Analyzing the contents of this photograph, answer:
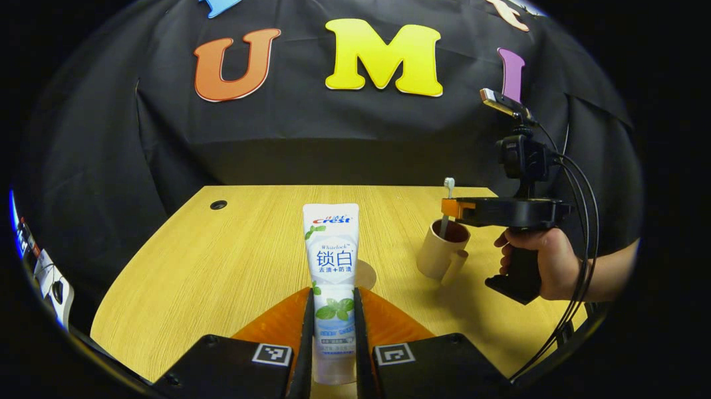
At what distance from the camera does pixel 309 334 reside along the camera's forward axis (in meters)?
0.085

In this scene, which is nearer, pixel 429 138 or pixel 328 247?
pixel 328 247

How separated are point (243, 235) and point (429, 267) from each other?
0.388m

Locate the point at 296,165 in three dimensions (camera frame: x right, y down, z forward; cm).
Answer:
(-17.7, -11.8, 62.2)

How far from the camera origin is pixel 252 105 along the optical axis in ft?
1.676

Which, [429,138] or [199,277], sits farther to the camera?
[429,138]

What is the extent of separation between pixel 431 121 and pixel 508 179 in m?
0.468

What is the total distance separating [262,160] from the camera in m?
0.595

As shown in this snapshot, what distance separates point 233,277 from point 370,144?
534mm

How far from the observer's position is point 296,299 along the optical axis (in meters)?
0.123

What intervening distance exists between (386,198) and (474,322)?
0.446 m

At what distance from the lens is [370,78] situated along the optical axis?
524 millimetres

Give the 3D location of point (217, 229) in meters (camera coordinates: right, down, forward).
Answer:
(-0.320, 0.078, 0.418)

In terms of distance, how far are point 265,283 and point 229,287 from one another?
66 millimetres

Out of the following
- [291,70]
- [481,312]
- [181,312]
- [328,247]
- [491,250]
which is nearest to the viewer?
[328,247]

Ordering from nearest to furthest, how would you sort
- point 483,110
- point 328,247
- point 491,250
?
point 328,247 < point 491,250 < point 483,110

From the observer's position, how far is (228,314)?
0.236 metres

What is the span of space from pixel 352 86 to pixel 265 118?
0.897 ft

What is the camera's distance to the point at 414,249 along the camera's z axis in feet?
1.380

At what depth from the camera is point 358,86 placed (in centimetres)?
53.1

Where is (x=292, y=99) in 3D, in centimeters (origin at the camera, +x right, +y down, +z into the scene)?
(-17.3, -32.6, 52.3)

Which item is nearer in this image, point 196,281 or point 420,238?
point 196,281

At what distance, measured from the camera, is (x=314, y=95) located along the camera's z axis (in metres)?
0.527
